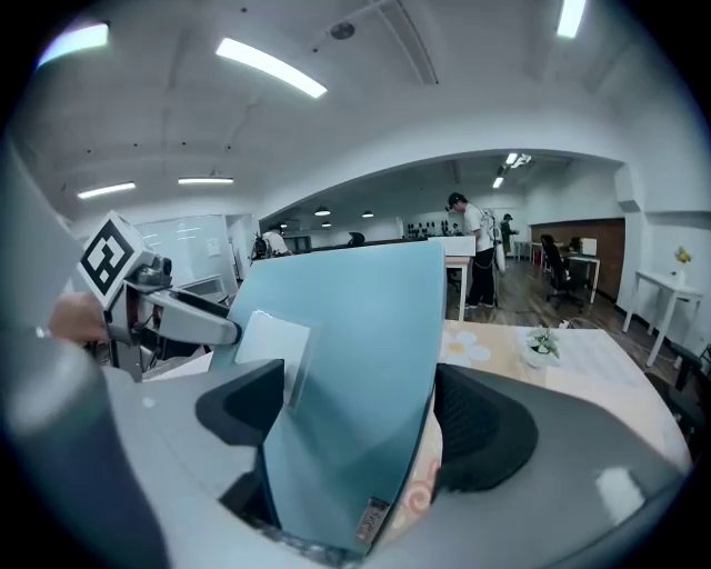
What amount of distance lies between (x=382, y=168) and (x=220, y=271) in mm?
4599

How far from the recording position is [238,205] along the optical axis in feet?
12.861

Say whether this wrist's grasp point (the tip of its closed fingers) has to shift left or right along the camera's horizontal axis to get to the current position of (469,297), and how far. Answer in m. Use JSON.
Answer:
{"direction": "right", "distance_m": 1.617}

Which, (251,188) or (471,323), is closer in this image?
(471,323)

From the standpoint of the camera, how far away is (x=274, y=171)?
3558 millimetres

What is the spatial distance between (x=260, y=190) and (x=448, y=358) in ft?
18.451

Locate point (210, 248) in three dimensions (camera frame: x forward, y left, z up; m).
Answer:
(3.505, 3.858, 0.876)

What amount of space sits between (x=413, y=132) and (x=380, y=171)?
0.752 metres

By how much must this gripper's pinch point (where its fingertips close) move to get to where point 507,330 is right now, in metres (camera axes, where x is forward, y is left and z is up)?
(0.283, -0.445, -0.091)

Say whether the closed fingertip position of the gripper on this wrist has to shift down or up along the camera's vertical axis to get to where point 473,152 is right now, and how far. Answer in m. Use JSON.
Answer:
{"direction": "up", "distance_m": 1.684}

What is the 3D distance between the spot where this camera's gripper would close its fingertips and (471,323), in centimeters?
51.9

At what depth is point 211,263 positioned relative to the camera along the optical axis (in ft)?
11.725

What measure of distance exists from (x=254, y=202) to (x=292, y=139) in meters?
2.261

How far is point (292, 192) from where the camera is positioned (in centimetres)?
339.7

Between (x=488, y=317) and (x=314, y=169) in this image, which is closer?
(x=488, y=317)

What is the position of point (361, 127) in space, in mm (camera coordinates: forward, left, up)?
(2163, -50, 2521)

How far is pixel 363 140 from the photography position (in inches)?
87.82

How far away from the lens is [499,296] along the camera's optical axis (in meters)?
2.318

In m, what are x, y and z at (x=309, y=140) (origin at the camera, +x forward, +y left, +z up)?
(2.744, 0.996, 2.870)

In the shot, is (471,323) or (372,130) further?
(372,130)

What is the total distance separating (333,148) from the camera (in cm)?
254.2

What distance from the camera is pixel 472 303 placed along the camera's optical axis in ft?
6.985

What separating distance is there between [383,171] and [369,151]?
0.417 m

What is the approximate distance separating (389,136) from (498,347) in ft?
9.429

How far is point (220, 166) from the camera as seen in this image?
304.5cm

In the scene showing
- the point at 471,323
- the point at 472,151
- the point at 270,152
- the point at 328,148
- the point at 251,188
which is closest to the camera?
the point at 471,323

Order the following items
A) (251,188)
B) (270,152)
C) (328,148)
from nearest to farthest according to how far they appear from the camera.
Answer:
(328,148)
(270,152)
(251,188)
